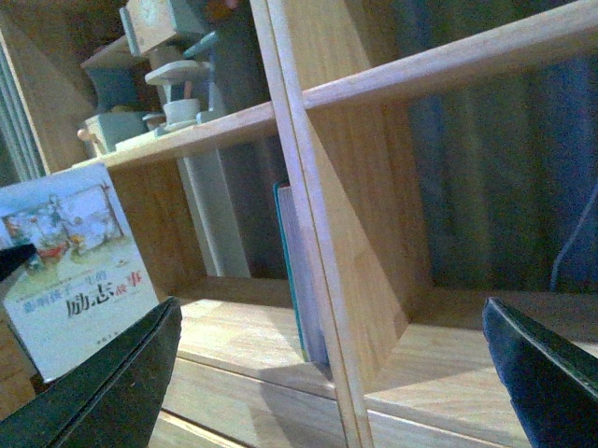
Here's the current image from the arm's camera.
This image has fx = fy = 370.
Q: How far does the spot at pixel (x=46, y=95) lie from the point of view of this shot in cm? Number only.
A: 71.2
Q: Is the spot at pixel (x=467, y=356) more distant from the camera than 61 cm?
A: No
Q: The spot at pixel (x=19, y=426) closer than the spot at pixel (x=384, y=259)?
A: Yes
